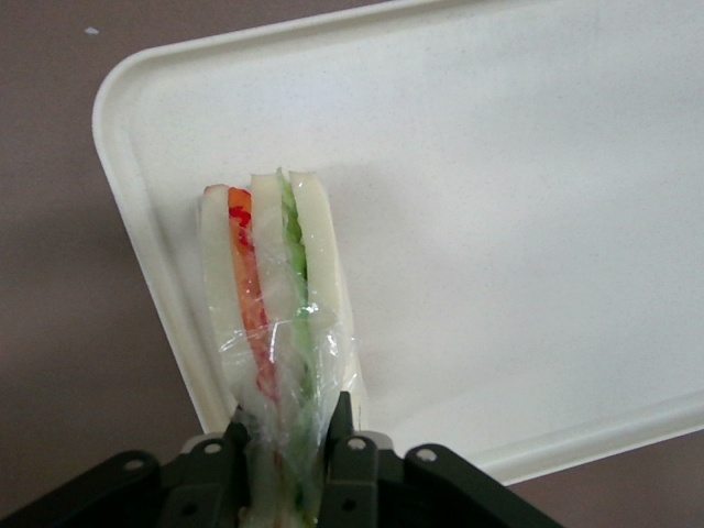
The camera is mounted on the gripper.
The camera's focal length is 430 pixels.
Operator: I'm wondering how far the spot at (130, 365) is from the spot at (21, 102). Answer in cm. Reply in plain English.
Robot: The actual distance between the spot at (21, 102) and the spot at (130, 365) is close to 12.8 centimetres.
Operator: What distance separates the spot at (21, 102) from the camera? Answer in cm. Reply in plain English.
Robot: The estimated depth of the spot at (21, 102) from the camera is 17.8 centimetres.
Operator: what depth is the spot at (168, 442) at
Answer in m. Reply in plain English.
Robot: The camera is separated from the spot at (168, 442) by 0.232 metres.
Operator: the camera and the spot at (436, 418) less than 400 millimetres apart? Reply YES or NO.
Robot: YES
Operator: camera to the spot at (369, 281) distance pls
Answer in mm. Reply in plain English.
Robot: The z-distance from the camera to the spot at (369, 281) is 218 millimetres.
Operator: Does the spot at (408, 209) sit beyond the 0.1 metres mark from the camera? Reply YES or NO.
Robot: YES
